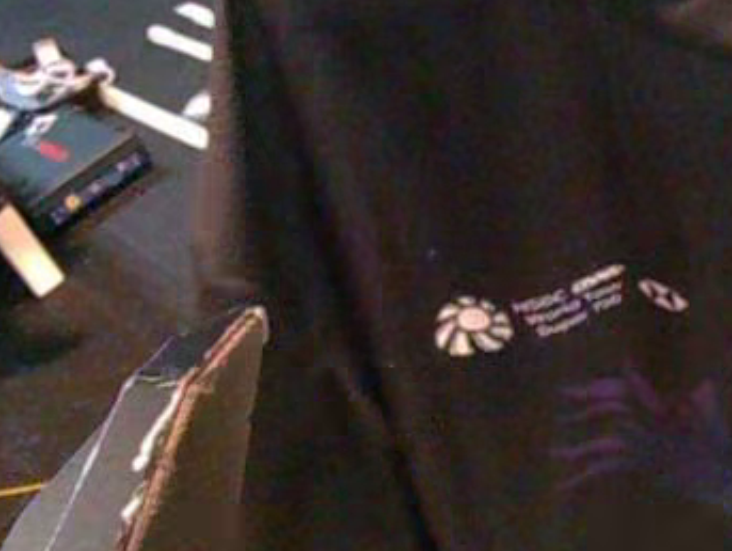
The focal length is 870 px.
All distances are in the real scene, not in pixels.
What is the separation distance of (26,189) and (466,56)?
1.191 m

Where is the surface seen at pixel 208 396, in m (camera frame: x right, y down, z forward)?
(-0.016, 0.012, 0.093)

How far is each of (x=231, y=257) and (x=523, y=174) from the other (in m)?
0.100

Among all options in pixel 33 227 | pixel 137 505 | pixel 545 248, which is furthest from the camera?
pixel 33 227

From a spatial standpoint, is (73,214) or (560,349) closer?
(560,349)

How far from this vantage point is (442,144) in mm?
279

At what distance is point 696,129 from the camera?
0.774 feet

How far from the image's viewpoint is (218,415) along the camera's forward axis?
0.313 feet

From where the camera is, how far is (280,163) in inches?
11.06

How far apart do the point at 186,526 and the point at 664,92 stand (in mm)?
193

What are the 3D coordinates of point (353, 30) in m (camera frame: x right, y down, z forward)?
(-0.004, -0.072, 0.251)

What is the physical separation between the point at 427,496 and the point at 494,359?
3.40 inches

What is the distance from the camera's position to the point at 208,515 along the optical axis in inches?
3.58

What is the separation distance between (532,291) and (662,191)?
0.229 ft

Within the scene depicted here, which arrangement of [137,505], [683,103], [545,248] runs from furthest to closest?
[545,248] > [683,103] > [137,505]

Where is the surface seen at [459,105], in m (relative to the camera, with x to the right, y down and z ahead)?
(0.029, -0.053, 0.265)

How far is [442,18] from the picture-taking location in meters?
0.244

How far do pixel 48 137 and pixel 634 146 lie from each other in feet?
4.298

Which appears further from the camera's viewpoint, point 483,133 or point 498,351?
point 498,351

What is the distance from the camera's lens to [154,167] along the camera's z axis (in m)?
1.414

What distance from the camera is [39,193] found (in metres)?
1.308

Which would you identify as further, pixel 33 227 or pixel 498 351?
pixel 33 227

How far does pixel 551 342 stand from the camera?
336 millimetres
